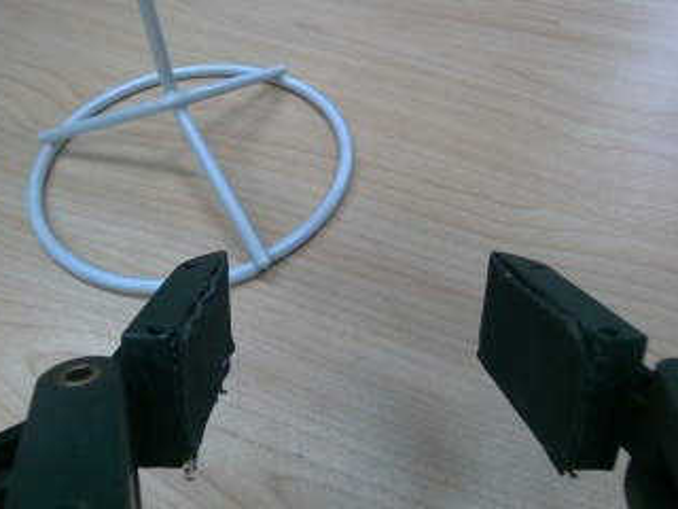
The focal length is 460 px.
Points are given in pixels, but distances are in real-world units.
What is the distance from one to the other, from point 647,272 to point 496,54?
0.139 m

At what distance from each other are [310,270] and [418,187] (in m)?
0.058

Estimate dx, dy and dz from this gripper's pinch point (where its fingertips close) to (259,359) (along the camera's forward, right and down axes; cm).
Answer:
(2.9, -2.8, 2.4)

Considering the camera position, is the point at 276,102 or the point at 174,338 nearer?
the point at 174,338

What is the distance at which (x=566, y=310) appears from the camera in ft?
0.252

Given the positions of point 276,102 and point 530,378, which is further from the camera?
point 276,102

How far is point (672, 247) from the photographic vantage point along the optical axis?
16.9 centimetres

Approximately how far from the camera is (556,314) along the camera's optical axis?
7.7cm

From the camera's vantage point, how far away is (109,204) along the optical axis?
0.587ft

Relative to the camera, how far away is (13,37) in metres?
0.255

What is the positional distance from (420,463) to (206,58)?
0.218 meters

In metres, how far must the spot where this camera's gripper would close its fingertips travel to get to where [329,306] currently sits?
0.041

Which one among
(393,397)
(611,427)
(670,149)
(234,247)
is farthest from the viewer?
(670,149)

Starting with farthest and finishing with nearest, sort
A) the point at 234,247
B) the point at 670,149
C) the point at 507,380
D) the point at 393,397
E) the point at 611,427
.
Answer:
the point at 670,149 > the point at 234,247 > the point at 393,397 > the point at 507,380 > the point at 611,427

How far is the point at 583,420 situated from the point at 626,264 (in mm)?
114

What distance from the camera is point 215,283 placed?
0.287ft

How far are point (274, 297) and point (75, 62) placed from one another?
189mm

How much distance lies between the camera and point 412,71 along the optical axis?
0.233m

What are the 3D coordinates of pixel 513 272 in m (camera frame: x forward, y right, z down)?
(0.093, 0.035, 0.004)

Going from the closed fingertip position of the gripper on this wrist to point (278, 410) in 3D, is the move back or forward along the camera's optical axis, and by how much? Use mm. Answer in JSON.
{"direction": "forward", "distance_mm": 20}

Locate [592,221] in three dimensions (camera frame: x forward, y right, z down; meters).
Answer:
(0.176, 0.094, -0.012)

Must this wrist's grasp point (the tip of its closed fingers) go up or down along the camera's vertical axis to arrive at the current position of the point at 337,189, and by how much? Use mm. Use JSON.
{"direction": "up", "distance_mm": 34}

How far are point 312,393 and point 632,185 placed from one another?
0.150 m

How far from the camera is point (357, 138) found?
0.202 meters

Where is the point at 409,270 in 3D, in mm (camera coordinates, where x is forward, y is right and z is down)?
(161, 24, 6)

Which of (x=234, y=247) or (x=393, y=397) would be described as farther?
(x=234, y=247)

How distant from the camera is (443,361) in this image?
14.2cm
